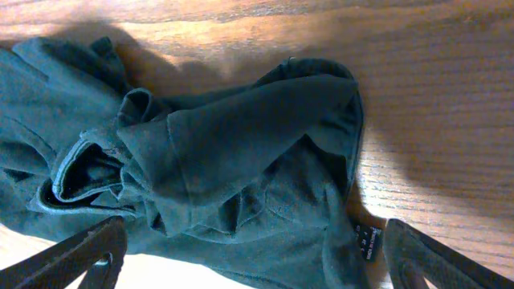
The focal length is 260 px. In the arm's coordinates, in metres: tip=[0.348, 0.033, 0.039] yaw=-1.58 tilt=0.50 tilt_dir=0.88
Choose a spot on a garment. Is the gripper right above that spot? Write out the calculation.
Garment: pixel (220, 167)
Where the gripper would land: (280, 209)
Error right in the image ~ -0.020 m
Error up in the image ~ 0.022 m
Image right, in the arm's axes = (cos(yaw), sin(yaw)) = (cos(-1.58), sin(-1.58)) = (-0.009, -1.000)
Image up, in the arm's axes = (-sin(yaw), cos(yaw)) = (1.000, -0.009)
Move = error right * image right + error up * image up = -0.020 * (-0.009, -1.000) + 0.022 * (1.000, -0.009) = (0.022, 0.020) m
Target = tip + move = (0.348, 0.033) + (0.022, 0.020) = (0.370, 0.053) m
Distance to move = sqrt(0.022**2 + 0.020**2) = 0.030 m
Lined up (within 0.02 m)? 0.030 >= 0.02, so no
